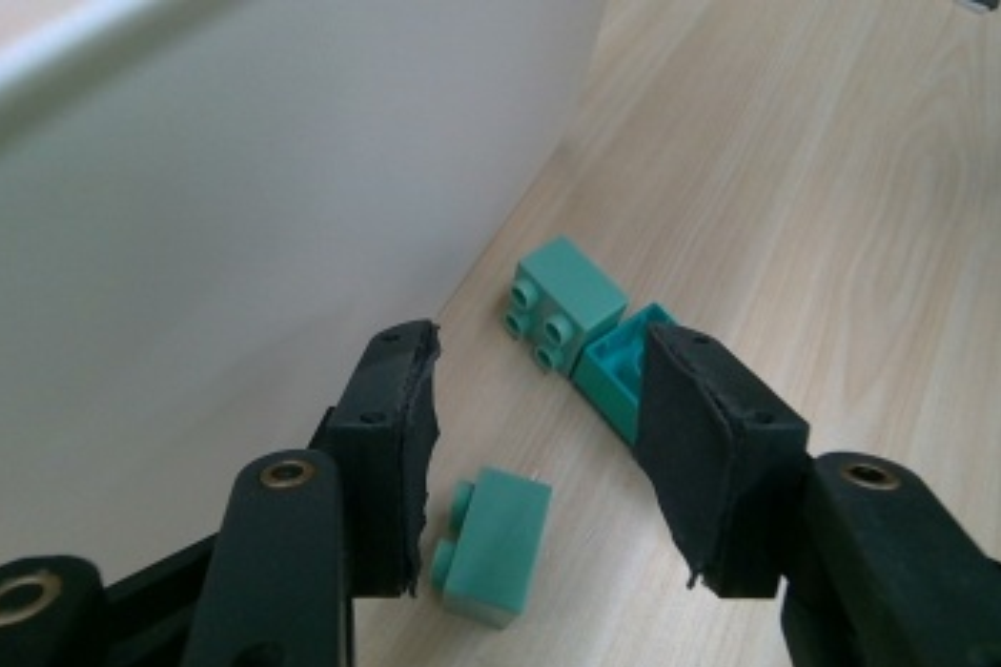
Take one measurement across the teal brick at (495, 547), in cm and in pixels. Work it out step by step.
Real span ≈ 1.9 cm
Edge pixels: (459, 536), (535, 559)
Span in the image = √((535 − 459)² + (559 − 536)²) = 79 px
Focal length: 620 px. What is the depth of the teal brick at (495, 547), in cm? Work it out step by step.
Depth = focal length × real span / span in the image = 620 × 1.9 / 79 = 14.9 cm
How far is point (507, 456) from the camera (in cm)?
19.2
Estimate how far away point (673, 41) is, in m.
0.311
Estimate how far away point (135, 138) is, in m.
0.061
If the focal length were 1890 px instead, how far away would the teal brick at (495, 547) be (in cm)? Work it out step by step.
Depth = focal length × real span / span in the image = 1890 × 1.9 / 79 = 45.5 cm
